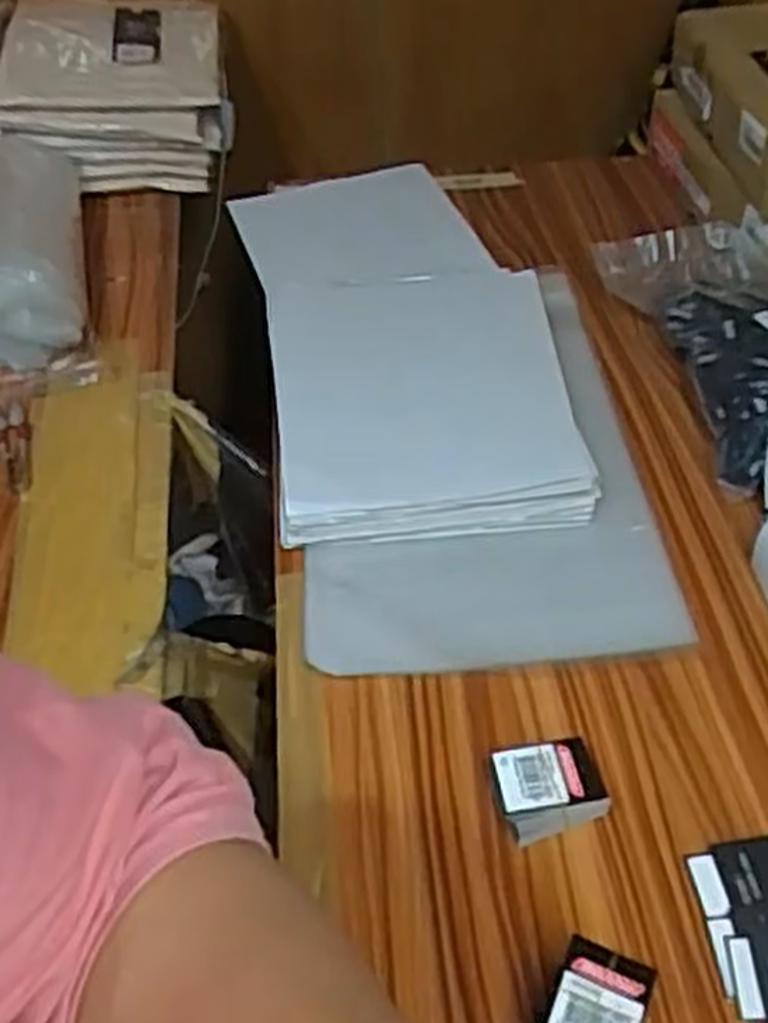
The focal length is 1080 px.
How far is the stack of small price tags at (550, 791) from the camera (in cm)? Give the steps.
Endpoints: (495, 804), (595, 765)
Physical size ≈ 5.6 cm
Size in pixels = √((595 - 495)² + (804 - 765)²) = 107 px
Depth = focal length × physical size / size in pixels = 1080 × 5.6 / 107 = 56.5 cm
